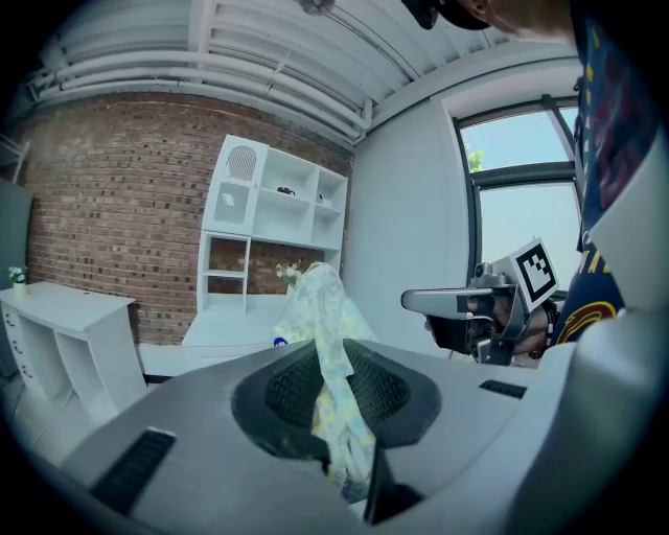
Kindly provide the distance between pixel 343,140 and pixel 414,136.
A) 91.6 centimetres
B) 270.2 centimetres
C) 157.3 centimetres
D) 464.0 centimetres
A)
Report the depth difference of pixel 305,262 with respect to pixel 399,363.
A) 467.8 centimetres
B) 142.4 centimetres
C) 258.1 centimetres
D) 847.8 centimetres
B)
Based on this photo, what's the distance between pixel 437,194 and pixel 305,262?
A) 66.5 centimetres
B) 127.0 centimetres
B)
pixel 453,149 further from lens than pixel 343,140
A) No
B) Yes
A)
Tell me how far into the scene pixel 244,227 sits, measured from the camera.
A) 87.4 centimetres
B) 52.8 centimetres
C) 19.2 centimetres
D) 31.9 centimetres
A)
